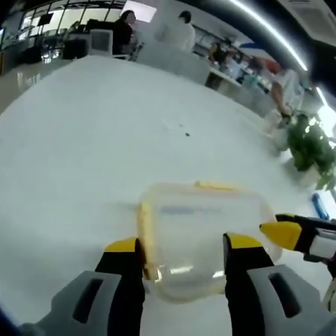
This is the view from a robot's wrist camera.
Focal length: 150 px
From the white table seen at (82, 154) to the spot at (110, 144) it is 5.4 cm.
Between the spot at (152, 293) and the white table seen at (82, 154), the lens is nearest to the spot at (152, 293).
The spot at (106, 196) appears at a camera distance of 18.2 cm.
From the lens, the spot at (110, 144) is about 24.0 cm away.
The camera is separated from the spot at (179, 223) by 19.0 cm.
The actual distance between the spot at (106, 196) and the spot at (183, 173) is close to 13.5 cm.
Of the two, the spot at (117, 89) and the spot at (183, 173), the one nearest the camera is the spot at (183, 173).
